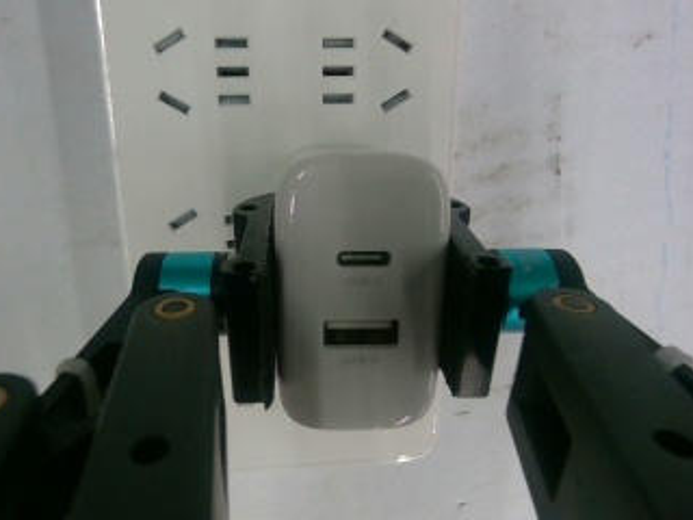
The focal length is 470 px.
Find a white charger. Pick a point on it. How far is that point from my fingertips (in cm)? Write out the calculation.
Where the fingertips would meet: at (346, 287), depth ~ 11.2 cm
White charger: at (364, 315), depth ~ 8.9 cm
Ahead = object depth - fingertip depth = 8.9 - 11.2 = -2.3 cm
Right of the fingertips ~ 0.2 cm
Down from the fingertips ~ 0.4 cm
Distance = sqrt(ahead**2 + right**2 + down**2) = sqrt((-2.3)**2 + 0.2**2 + 0.4**2) = 2.3 cm
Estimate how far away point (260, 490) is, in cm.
17.8
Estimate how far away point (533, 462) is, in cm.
7.1
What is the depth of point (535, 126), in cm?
15.1
